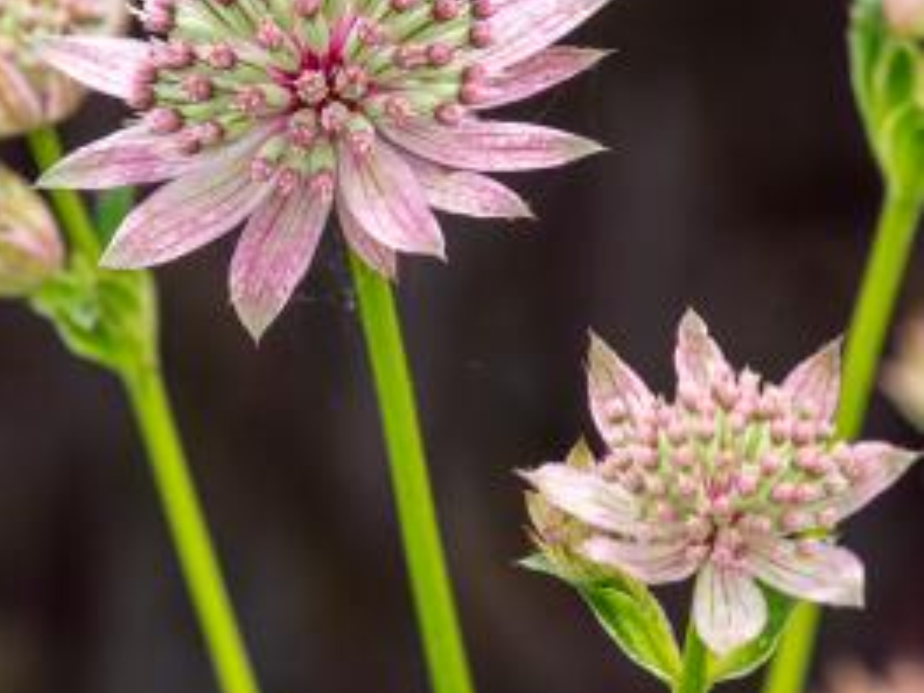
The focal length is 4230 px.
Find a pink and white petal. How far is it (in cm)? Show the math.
Pixel: (491, 145)
Edge pixels: (383, 131), (596, 152)
Span in the image = sqrt((596 - 383)^2 + (152 - 131)^2) = 214 px
Physical span: about 1.2 cm
Distance = focal length * physical span / span in the image = 4230 * 1.2 / 214 = 23.7 cm
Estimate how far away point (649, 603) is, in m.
0.227
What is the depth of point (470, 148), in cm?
22.9
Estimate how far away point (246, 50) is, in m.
0.237
